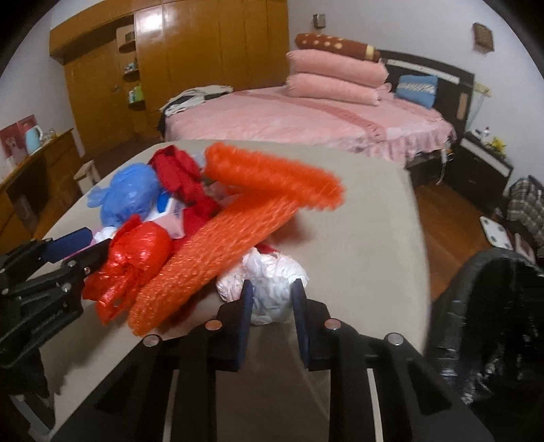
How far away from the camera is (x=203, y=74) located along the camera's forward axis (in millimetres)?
2187

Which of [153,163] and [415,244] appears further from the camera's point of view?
[153,163]

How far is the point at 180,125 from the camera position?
0.769 metres

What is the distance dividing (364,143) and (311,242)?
2.194ft

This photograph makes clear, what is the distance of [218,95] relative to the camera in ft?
4.633

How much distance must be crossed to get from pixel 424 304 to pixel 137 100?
3331mm

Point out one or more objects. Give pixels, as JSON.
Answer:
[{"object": "bin", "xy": [493, 306]}, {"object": "orange net", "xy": [221, 252]}]

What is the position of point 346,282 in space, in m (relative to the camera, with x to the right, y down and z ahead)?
(0.059, 0.039, 0.154)

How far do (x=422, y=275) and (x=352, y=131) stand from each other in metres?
0.649

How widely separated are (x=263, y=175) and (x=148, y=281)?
104 mm

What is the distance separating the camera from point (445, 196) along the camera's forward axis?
109.4cm

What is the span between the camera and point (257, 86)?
269.7cm

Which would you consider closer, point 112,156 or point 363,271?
point 363,271

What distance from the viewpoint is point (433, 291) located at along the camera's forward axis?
0.633 m

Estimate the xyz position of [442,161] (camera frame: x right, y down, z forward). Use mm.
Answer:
(1206, -501, 1054)

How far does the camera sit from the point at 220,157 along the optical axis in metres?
0.122

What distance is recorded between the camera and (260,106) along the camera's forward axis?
0.895 metres

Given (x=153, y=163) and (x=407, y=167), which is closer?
(x=153, y=163)
